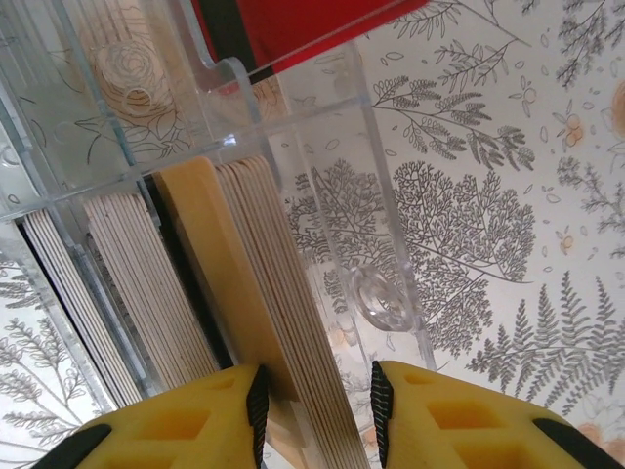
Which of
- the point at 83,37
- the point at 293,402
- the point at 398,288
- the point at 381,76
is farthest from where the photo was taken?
the point at 398,288

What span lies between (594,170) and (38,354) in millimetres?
306

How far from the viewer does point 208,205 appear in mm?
73

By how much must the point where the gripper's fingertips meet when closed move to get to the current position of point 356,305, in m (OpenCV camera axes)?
(0.020, 0.000, 0.100)

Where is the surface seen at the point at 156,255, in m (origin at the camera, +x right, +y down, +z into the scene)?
(-0.035, 0.005, 0.083)

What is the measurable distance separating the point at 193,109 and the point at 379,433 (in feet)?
0.435

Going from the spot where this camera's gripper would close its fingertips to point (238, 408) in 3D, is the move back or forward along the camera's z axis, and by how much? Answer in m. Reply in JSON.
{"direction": "back", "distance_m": 0.025}

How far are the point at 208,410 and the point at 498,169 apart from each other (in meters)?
0.196

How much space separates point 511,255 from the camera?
0.222m

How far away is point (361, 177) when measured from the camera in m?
0.182

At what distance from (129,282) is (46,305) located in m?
0.093

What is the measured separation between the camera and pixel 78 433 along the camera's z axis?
0.200 feet

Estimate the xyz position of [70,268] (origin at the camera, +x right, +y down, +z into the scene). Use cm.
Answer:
(-9.5, 1.3, 14.7)

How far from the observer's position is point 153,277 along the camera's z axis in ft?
0.274

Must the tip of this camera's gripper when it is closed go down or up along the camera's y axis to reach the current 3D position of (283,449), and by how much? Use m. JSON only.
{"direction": "down", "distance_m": 0.023}

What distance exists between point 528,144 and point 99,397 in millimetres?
248

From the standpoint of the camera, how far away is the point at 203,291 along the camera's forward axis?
3.68 inches

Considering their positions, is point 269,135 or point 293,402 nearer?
point 293,402

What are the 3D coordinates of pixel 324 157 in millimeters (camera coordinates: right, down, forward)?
(4, -35, 175)

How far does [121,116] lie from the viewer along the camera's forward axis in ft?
0.476

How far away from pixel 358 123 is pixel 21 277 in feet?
0.498

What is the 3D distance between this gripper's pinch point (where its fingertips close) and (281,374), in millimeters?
18

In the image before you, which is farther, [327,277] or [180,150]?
[327,277]

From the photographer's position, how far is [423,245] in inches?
7.88

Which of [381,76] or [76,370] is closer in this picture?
[76,370]

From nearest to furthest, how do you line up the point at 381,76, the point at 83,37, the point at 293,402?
1. the point at 293,402
2. the point at 83,37
3. the point at 381,76

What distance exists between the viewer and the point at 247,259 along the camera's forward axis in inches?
2.73
